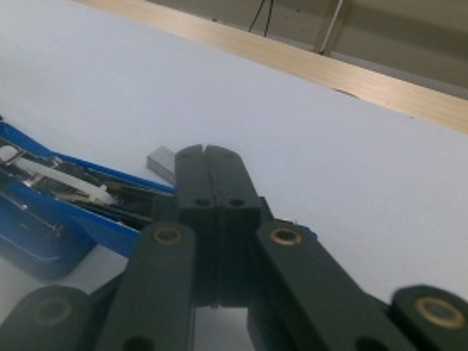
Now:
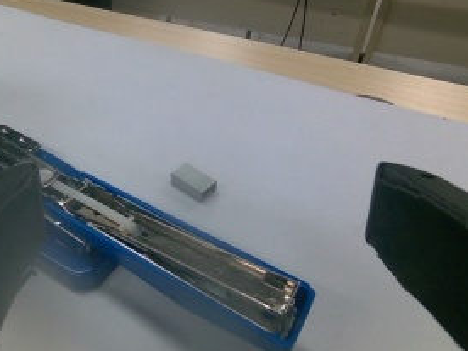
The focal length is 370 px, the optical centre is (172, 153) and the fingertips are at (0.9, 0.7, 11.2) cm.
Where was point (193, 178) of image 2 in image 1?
[170, 162]
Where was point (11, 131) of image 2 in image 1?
out of view
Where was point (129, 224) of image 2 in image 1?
[101, 194]
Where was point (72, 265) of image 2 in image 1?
[40, 252]
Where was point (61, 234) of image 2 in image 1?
[29, 219]
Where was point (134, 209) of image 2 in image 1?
[109, 180]
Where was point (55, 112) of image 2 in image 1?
[18, 82]
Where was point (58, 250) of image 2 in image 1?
[22, 233]
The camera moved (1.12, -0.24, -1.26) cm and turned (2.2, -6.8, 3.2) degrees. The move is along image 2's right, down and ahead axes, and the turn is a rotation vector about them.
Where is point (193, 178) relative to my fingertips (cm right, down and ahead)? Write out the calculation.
Match in image 1: (170, 162)
Lens distortion: small
Corrected for the turn = (170, 162) rotated by (-2.2, 6.8, -3.2) degrees = (215, 175)
Parallax in x = 215 - 193 = 22 px
Pixels from centre = 215 - 172 = 43 px
Depth = (focal length * move right - pixels from centre * move ahead) / parallax = (370 * 1.12 - 43 * (-1.26)) / 22 = (414.4 - (-54.18)) / 22 = 468.58 / 22 = 21.3 cm
Right of the camera = (x - centre x) * depth / focal length = (193 - 172) * 21.3 / 370 = 1.2 cm
Down from the camera = (y - centre y) * depth / focal length = (178 - 153) * 21.3 / 370 = 1.4 cm
From the fingertips = (right, down, depth) - fingertips = (1.2, 1.4, 21.3) - (0.9, 0.7, 11.2) = (0.3, 0.7, 10.1) cm
If I closed now, would that point be between the fingertips? no
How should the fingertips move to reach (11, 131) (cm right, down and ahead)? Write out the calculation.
Match in image 1: out of view, so can't triangulate
Depth by eye ~ 23.1 cm
Right of the camera = (x - centre x) * depth / focal length = (11 - 172) * 23.1 / 370 = -10.1 cm
Down from the camera = (y - centre y) * depth / focal length = (131 - 153) * 23.1 / 370 = -1.4 cm
From the fingertips = (right, down, depth) - fingertips = (-10.1, -1.4, 23.1) - (0.9, 0.7, 11.2) = (-11.0, -2.1, 11.9) cm
If I closed now, would that point be between the fingertips? no
